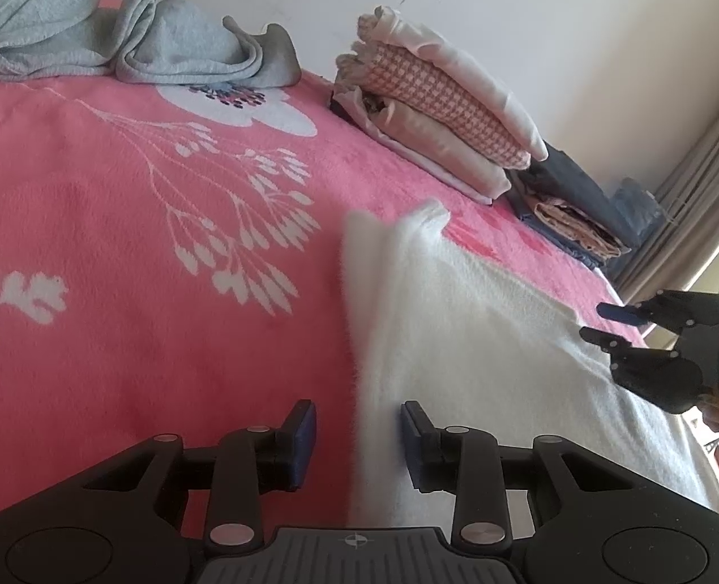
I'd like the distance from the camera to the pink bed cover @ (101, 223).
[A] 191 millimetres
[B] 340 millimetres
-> [A]
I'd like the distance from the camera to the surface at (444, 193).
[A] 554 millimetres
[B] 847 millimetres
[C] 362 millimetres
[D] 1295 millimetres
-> [A]
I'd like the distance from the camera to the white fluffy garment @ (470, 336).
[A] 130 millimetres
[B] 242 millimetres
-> [B]
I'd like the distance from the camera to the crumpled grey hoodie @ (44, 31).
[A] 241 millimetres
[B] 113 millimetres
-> [A]
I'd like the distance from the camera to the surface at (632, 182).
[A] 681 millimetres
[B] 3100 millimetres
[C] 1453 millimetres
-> [C]
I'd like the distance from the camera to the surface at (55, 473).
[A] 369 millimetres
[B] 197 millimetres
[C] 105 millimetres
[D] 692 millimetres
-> [C]
